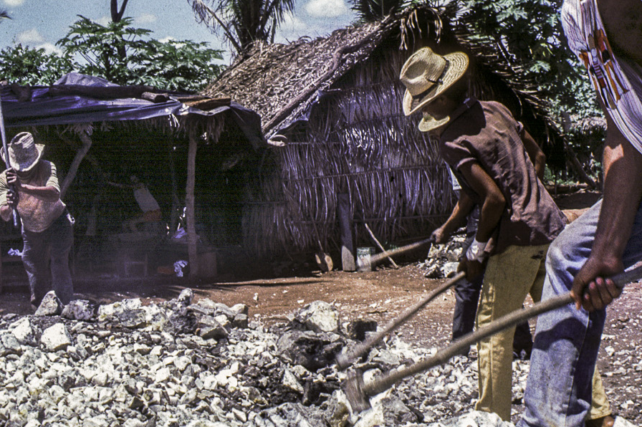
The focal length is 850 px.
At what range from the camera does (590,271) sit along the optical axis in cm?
227

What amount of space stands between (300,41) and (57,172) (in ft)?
14.9

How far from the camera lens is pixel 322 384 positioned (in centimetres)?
393

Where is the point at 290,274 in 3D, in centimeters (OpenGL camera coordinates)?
(-40, -77, -1103)

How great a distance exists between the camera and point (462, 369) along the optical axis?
180 inches

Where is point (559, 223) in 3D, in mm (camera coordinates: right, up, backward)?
(1013, -39, -3658)

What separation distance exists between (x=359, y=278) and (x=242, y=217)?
77.0 inches

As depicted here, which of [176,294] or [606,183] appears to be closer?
[606,183]

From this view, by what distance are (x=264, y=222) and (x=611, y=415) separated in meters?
7.92

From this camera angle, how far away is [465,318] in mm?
4660

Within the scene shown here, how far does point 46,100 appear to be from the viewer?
8722mm

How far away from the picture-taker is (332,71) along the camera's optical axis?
35.7 ft

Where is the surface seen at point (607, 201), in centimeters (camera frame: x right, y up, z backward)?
(78, 3, -234)

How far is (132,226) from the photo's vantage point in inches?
412

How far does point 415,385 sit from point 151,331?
143 centimetres

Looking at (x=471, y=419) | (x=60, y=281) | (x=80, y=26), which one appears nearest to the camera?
(x=471, y=419)

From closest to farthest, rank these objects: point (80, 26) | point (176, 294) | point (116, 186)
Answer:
point (176, 294) → point (116, 186) → point (80, 26)

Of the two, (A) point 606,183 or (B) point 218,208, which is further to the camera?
(B) point 218,208

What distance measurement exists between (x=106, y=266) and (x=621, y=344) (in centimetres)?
671

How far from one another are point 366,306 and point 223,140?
142 inches

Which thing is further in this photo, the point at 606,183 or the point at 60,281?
the point at 60,281

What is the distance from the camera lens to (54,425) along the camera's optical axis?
10.8ft

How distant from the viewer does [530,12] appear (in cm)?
1442
